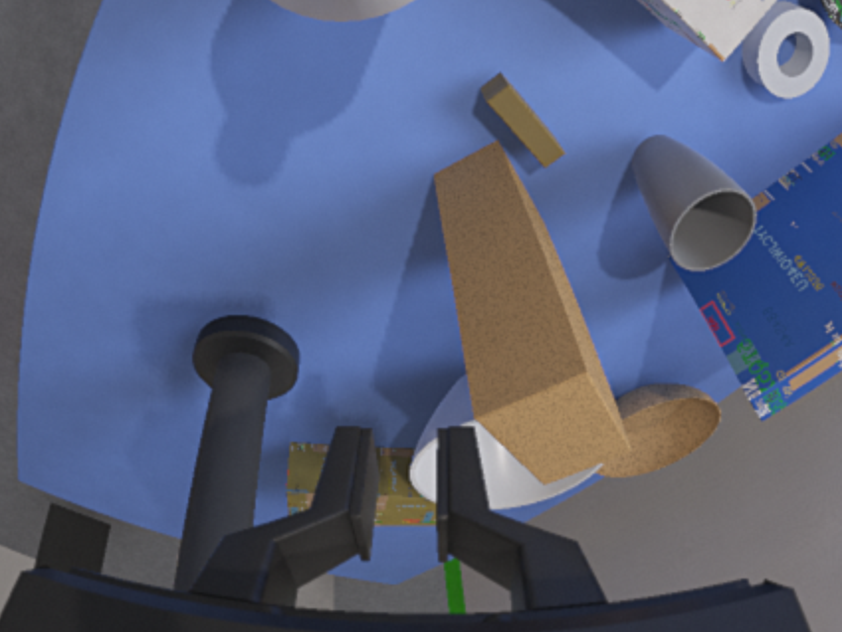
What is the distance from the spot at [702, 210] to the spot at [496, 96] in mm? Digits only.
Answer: 154
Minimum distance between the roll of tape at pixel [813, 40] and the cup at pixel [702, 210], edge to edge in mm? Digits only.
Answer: 66
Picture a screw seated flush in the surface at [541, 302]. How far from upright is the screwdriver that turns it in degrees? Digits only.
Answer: 90
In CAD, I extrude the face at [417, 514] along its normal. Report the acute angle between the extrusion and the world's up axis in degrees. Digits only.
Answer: 0
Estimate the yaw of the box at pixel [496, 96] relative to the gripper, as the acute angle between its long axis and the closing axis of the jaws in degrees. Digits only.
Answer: 50
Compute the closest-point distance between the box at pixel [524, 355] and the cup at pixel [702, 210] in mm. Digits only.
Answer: 61
